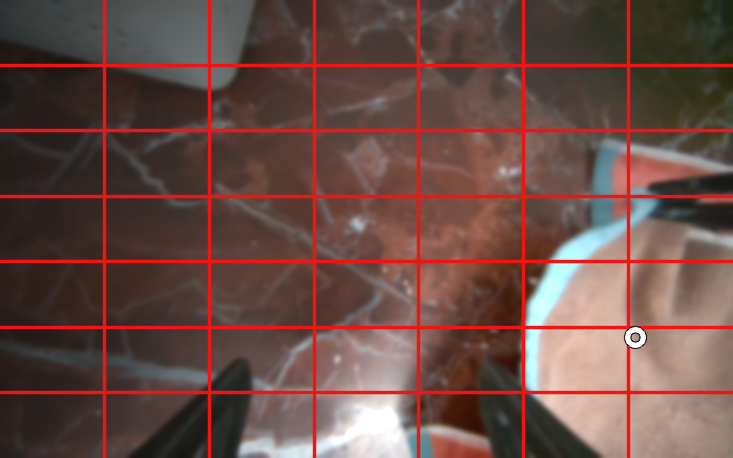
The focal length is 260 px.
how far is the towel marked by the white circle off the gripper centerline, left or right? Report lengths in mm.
180 to the right
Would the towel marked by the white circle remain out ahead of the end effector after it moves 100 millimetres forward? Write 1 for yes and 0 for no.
0
